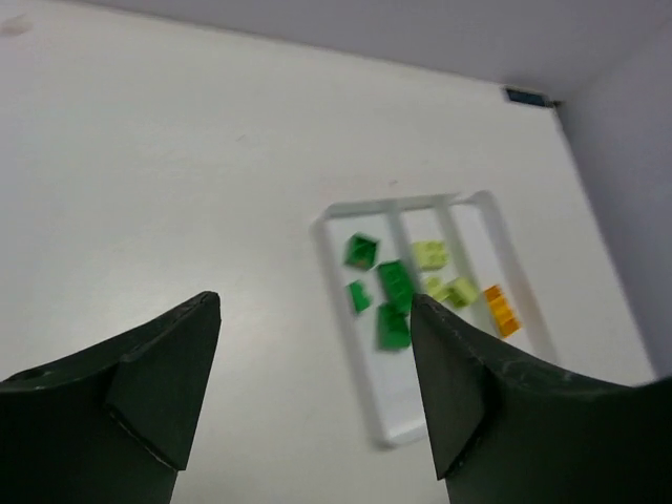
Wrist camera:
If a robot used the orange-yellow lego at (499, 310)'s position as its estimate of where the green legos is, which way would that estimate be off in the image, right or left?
right
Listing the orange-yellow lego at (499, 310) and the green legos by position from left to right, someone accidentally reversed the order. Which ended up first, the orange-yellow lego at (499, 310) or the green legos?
the orange-yellow lego
